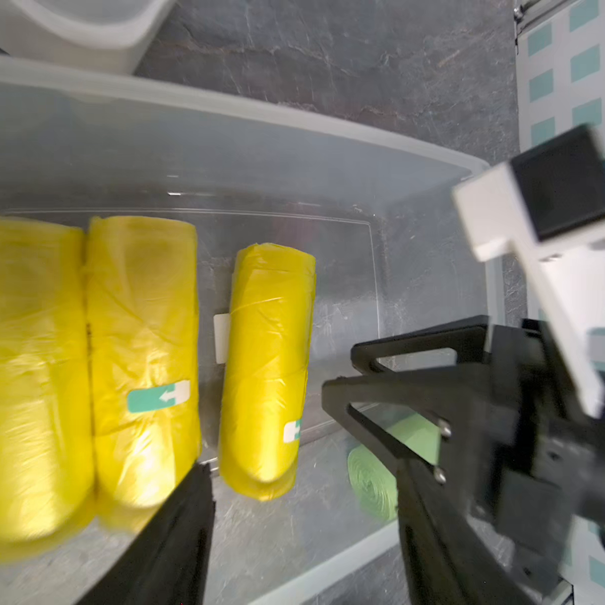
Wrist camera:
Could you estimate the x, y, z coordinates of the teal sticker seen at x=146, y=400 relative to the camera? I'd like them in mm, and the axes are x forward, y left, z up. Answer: (151, 68, -44)
